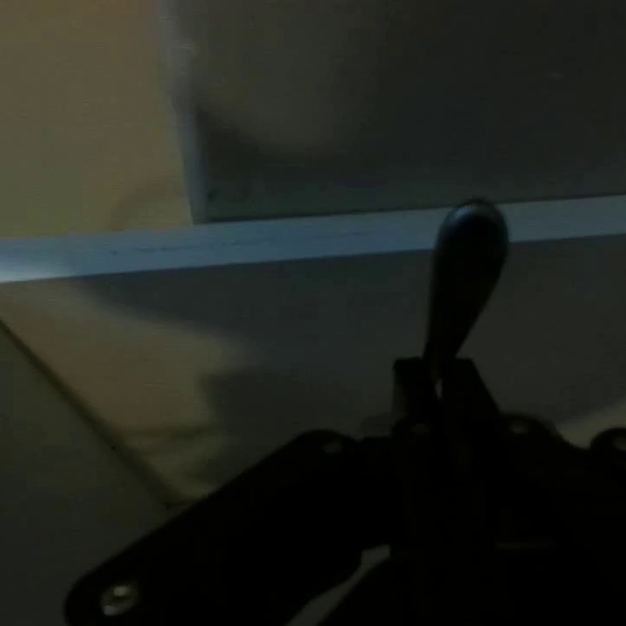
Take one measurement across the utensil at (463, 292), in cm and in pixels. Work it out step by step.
Actual size: about 1.2 cm
Opposite edges: (430, 283), (488, 299)
Size in pixels = sqrt((488 - 430)^2 + (299 - 283)^2) = 60 px
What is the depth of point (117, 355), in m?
0.21
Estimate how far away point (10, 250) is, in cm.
16.5
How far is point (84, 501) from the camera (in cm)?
25.6
